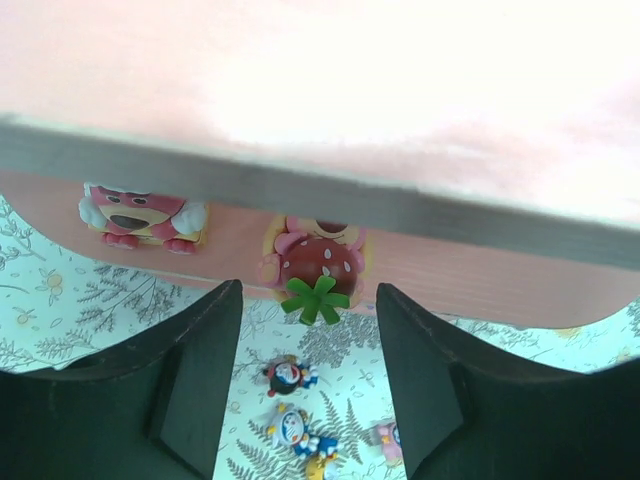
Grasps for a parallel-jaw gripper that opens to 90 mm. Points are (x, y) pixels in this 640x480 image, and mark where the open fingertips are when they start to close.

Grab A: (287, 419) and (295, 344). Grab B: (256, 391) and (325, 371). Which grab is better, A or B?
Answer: B

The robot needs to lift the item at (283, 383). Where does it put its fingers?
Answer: [[251, 385], [328, 365]]

